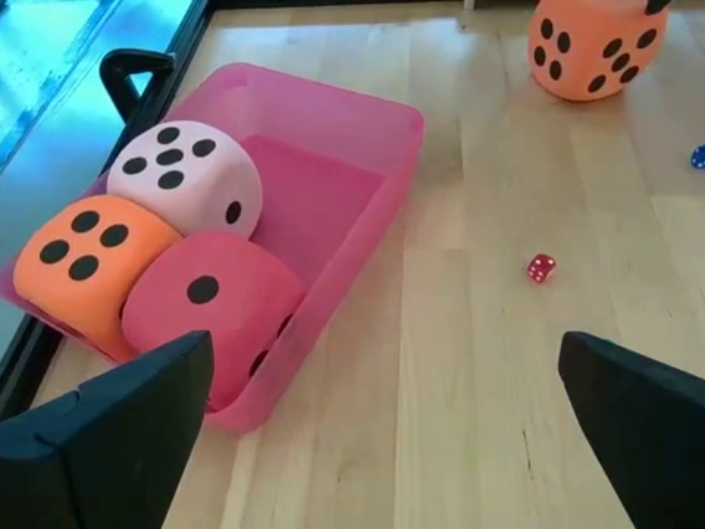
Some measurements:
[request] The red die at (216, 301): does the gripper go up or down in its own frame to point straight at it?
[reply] Down.
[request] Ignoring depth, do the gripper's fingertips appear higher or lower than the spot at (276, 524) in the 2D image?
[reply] Higher.
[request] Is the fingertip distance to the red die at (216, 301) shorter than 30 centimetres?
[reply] Yes.
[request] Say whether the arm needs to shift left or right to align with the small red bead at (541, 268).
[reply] Right.
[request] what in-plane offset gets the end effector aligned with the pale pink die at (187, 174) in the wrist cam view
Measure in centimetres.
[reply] Left: 10.4 centimetres and up: 1.1 centimetres.
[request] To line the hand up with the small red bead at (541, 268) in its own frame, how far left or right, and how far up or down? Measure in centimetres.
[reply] Right: 12.9 centimetres and down: 5.4 centimetres.
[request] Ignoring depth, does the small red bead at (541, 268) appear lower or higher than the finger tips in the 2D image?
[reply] Higher.
